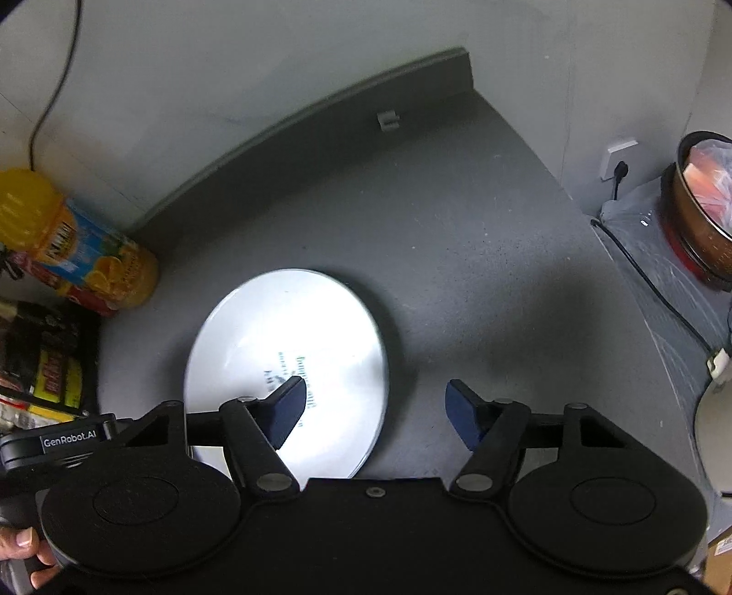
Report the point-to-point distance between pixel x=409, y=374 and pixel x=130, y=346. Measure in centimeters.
33.7 cm
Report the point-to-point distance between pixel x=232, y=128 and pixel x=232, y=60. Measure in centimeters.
7.7 cm
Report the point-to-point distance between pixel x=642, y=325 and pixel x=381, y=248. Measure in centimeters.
20.0 cm
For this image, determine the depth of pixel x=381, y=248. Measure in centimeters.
25.9 cm
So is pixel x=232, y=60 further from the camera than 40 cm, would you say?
no
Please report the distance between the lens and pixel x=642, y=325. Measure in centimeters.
17.4 cm
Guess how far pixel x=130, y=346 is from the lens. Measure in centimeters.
32.9 cm
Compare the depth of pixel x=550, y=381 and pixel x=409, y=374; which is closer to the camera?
pixel x=550, y=381
